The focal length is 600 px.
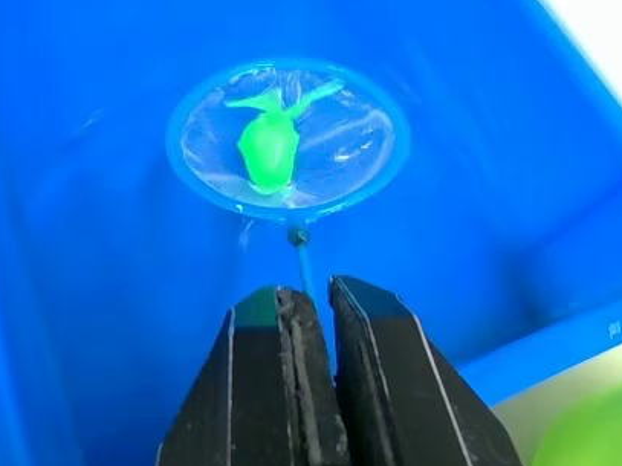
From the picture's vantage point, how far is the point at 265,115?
0.605 feet

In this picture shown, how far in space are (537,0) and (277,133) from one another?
9.0 cm

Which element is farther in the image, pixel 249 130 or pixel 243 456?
pixel 249 130

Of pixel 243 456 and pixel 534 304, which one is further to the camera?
pixel 534 304

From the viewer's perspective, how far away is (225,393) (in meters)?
0.06

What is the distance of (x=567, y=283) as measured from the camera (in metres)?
0.19

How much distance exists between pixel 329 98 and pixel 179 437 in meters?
0.14

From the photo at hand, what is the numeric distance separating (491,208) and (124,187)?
125 millimetres

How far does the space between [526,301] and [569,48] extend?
0.262 ft

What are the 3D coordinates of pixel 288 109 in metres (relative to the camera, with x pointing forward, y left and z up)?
(0.183, 0.007, 0.038)

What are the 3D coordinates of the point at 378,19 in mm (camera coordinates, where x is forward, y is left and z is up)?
(243, -27, 86)

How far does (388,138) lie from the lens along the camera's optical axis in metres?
0.19

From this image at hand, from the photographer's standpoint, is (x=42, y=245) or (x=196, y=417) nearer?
(x=196, y=417)

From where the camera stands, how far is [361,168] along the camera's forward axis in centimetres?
18.6

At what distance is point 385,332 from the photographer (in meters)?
0.07

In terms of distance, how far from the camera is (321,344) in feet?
0.24

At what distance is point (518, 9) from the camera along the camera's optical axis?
0.19m

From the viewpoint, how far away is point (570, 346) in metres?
0.14

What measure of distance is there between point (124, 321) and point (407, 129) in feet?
0.39

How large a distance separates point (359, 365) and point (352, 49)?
19.3cm

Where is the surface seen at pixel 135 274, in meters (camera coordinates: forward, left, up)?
(0.177, 0.053, -0.012)
